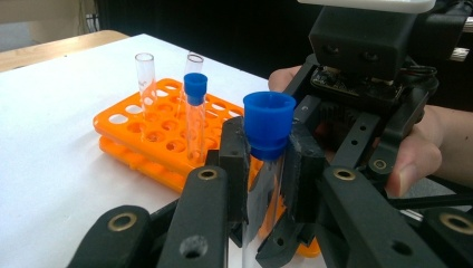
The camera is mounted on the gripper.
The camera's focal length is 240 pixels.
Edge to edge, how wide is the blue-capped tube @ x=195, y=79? about 1.3 cm
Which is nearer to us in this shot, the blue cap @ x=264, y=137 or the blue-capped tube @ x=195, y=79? the blue cap
